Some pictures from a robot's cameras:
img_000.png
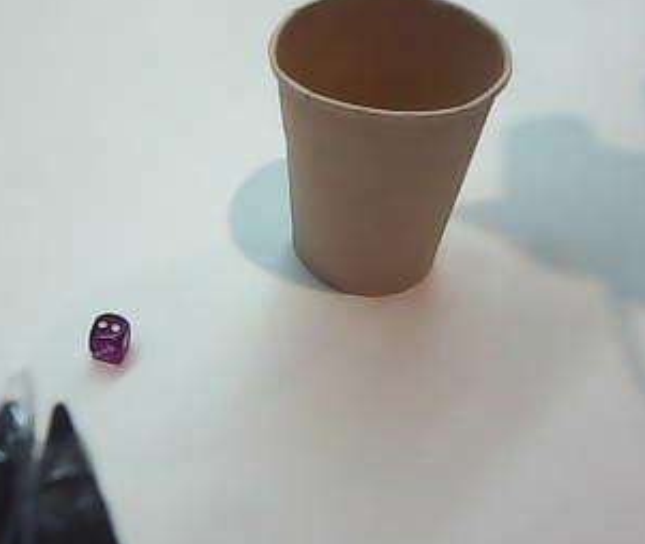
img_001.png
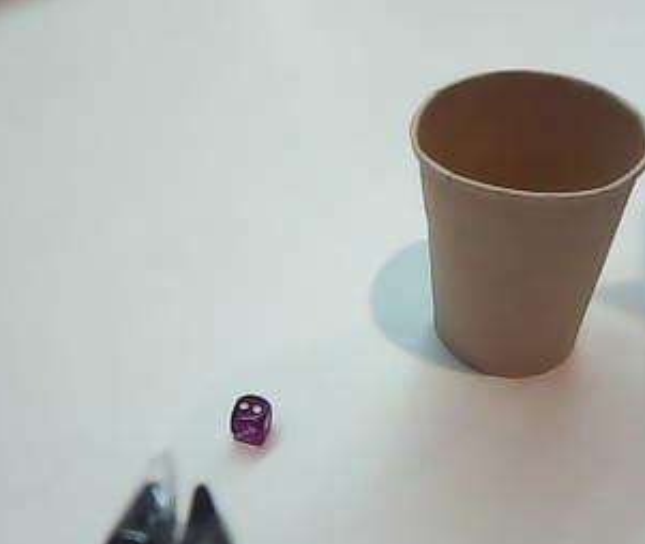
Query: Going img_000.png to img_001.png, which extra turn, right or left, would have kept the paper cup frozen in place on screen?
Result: right
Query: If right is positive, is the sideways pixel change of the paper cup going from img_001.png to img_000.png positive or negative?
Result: negative
